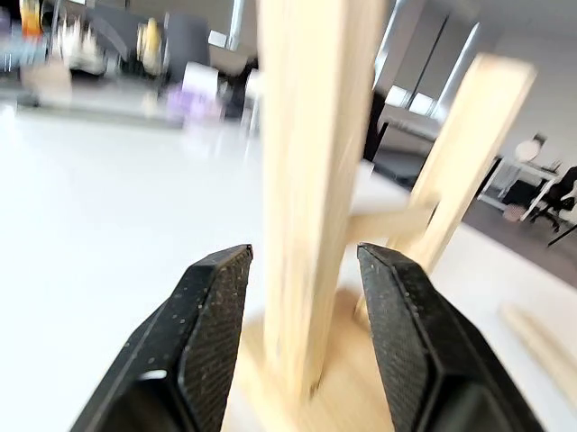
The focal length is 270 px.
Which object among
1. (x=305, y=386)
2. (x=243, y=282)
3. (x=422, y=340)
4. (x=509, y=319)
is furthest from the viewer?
(x=509, y=319)

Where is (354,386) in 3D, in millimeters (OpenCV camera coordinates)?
(38, 99, 176)

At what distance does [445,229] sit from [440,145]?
0.059 m

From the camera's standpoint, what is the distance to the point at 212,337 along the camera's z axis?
0.064 m

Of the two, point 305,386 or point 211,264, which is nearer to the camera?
point 211,264

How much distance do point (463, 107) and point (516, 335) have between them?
0.898ft

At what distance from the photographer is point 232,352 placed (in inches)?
3.04

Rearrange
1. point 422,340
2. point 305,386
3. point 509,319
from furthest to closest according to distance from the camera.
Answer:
1. point 509,319
2. point 305,386
3. point 422,340

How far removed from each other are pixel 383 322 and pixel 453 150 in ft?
0.519

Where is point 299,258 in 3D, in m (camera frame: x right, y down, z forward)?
(0.002, 0.011, 0.116)

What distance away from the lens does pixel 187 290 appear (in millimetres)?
67

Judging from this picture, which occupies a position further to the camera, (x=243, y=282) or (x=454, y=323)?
(x=243, y=282)

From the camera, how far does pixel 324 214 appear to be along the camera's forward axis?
10.3 cm

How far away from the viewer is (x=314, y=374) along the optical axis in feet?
0.524

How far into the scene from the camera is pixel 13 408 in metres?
0.135

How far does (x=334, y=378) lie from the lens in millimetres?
178

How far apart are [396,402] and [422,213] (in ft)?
0.480

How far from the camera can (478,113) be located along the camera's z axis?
17.1 cm

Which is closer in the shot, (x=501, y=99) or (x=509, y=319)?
(x=501, y=99)

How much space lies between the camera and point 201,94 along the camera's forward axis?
28.75 inches

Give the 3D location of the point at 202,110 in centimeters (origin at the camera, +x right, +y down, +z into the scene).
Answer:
(-25.3, -33.4, 73.9)

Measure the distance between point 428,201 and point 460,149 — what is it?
0.124 ft

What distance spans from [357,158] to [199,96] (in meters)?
0.770
